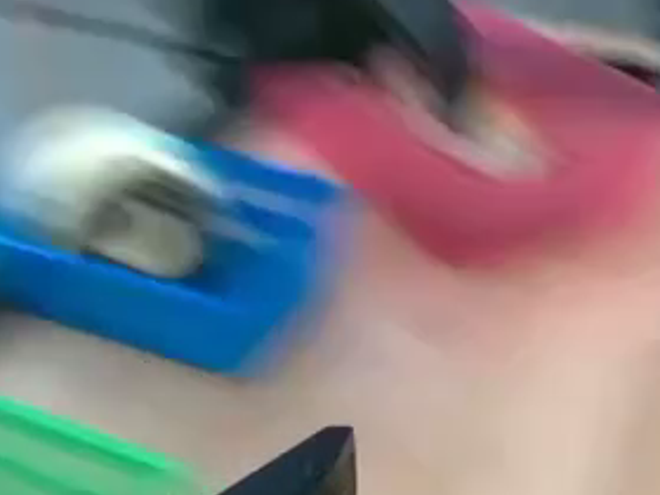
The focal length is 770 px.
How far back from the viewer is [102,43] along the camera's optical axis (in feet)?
9.894

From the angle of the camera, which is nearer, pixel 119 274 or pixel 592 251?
pixel 119 274

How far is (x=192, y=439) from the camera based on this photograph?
0.343 metres

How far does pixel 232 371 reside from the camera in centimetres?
36.4

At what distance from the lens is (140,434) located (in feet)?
1.138

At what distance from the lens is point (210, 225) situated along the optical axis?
0.417 meters

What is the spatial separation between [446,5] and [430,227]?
7.30 inches

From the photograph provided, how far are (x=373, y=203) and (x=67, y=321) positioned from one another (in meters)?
0.198

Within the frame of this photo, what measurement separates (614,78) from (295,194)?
0.242 meters

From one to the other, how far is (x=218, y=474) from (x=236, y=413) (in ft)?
0.118

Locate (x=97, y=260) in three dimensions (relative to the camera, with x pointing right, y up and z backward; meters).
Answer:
(-0.112, -0.008, -0.406)

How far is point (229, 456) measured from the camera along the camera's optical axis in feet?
1.094

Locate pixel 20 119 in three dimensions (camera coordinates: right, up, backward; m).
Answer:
(-0.900, 0.373, -2.518)

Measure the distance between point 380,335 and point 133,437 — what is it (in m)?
0.126

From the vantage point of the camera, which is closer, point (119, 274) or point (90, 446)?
point (90, 446)

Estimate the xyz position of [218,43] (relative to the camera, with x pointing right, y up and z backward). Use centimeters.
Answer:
(-4.3, 8.1, -32.9)

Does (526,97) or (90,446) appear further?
(526,97)

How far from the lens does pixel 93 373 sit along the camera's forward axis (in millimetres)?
381

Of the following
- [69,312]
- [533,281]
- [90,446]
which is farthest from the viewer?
[533,281]

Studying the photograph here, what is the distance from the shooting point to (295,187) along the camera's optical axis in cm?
41.8

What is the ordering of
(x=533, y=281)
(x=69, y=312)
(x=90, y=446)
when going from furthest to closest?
(x=533, y=281) > (x=69, y=312) > (x=90, y=446)

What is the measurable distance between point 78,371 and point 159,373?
1.46 inches

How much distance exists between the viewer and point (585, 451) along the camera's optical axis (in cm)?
32.1
